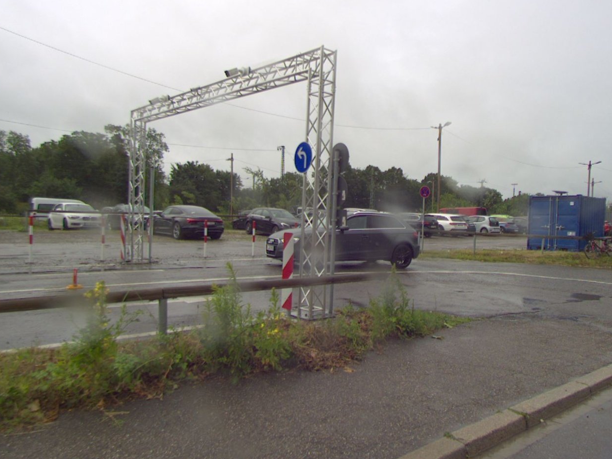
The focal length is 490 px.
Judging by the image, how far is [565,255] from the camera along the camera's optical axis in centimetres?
1737

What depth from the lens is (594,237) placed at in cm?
1761

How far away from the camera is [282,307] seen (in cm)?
686

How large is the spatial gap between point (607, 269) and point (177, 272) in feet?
42.9

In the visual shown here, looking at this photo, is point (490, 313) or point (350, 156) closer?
point (350, 156)

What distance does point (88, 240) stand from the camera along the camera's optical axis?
61.6 feet

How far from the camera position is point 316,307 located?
6.88 meters

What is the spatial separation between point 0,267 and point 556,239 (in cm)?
1921

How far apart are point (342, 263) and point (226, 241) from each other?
8579 millimetres

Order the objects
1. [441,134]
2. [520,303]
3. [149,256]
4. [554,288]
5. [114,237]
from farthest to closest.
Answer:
1. [441,134]
2. [114,237]
3. [149,256]
4. [554,288]
5. [520,303]

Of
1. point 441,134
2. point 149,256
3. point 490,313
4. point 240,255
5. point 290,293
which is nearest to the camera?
point 290,293

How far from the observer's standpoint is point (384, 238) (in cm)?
1275

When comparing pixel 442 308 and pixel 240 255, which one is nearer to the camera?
pixel 442 308

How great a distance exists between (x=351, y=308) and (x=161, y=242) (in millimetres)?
13131

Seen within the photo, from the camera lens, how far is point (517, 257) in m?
17.5

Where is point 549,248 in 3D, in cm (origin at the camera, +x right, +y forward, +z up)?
(1021, 2012, -74)

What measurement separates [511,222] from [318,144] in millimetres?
34770

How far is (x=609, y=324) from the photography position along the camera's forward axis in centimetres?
716

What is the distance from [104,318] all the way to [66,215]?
18.8m

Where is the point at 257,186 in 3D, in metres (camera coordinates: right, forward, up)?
(-2.77, 28.47, 2.41)

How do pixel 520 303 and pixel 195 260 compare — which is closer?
pixel 520 303

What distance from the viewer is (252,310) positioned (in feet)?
22.9

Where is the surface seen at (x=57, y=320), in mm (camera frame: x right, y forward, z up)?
(-2955, 5970, -1047)
